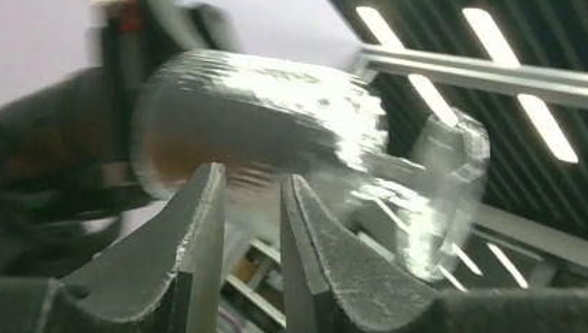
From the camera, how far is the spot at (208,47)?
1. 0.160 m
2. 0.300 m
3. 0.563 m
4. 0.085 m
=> 2
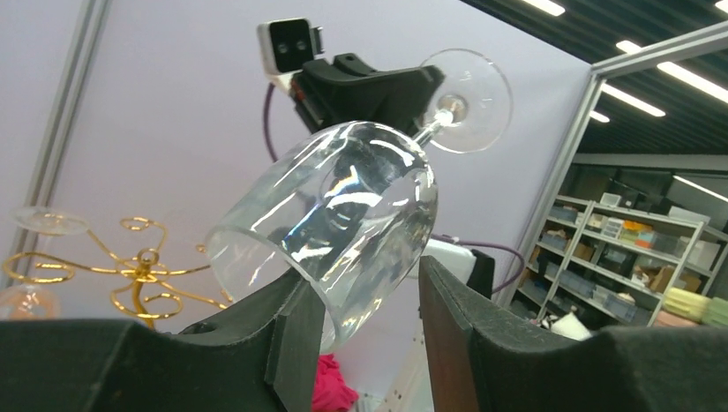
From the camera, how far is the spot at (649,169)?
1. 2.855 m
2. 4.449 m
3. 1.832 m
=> 2
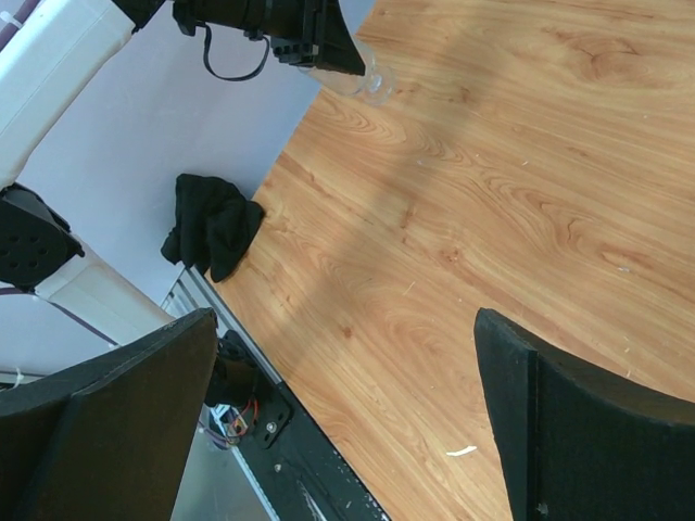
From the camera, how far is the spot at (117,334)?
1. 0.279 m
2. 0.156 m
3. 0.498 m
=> 3
